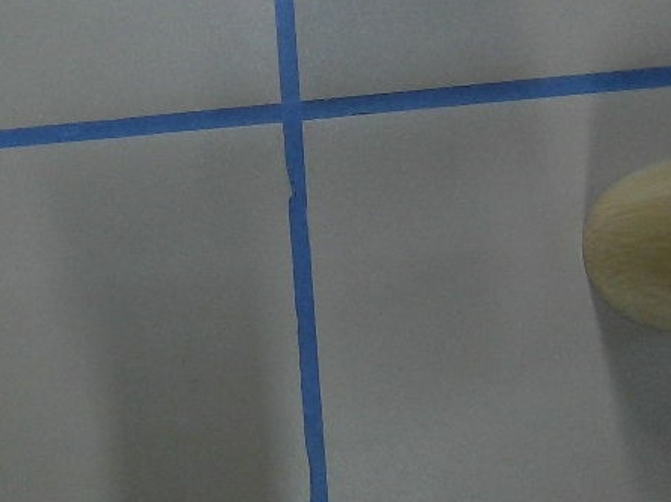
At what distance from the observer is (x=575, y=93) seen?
0.36m

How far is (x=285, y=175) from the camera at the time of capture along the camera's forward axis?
367 millimetres

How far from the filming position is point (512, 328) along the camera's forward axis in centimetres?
36.4

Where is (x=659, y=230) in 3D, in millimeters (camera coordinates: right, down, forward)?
(123, -8, 271)

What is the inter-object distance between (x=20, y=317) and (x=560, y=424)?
294 mm

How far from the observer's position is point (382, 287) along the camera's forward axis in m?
0.37

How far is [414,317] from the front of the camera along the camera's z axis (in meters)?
0.37

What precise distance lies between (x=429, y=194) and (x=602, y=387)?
0.434 feet

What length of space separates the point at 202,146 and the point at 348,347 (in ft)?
0.43

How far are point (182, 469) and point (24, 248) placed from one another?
0.487 ft

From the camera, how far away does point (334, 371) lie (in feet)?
1.21

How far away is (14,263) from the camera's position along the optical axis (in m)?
0.37

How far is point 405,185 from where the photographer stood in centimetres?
36.5

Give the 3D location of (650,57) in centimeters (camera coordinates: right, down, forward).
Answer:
(15.8, -9.7, 35.9)

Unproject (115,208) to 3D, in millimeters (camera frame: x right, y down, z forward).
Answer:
(-119, -23, 371)

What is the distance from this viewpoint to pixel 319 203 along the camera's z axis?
36.7 centimetres

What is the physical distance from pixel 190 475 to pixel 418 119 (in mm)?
226

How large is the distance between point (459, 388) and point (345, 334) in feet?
0.21
